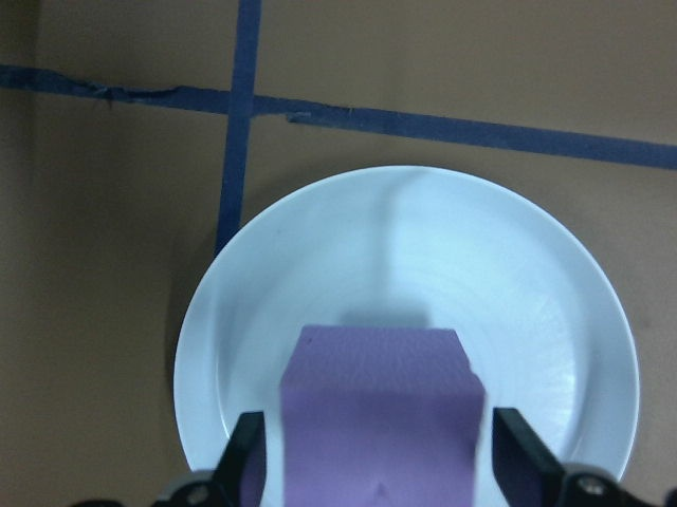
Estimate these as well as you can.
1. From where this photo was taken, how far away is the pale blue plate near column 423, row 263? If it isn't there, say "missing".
around 0.215 meters
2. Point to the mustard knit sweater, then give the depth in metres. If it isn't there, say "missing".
missing
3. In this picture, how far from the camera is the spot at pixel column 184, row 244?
around 0.222 meters
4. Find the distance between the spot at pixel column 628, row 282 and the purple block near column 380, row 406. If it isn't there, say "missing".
around 0.137 meters
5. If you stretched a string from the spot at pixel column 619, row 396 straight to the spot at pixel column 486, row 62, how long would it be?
around 0.157 meters
